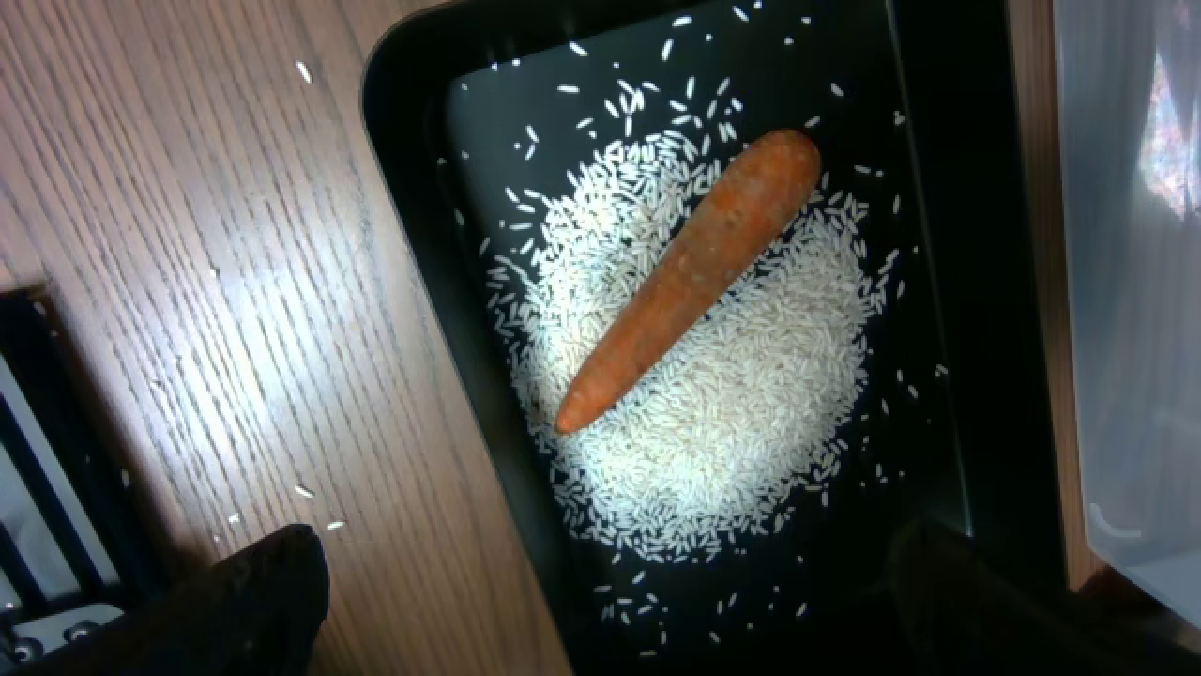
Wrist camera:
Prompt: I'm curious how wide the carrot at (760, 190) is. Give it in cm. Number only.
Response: 2.2

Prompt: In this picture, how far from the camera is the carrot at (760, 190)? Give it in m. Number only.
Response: 0.193

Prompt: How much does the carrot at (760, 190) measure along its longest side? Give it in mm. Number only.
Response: 129

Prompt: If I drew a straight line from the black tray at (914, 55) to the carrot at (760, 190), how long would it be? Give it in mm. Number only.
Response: 80

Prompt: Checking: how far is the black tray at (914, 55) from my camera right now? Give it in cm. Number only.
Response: 21.0

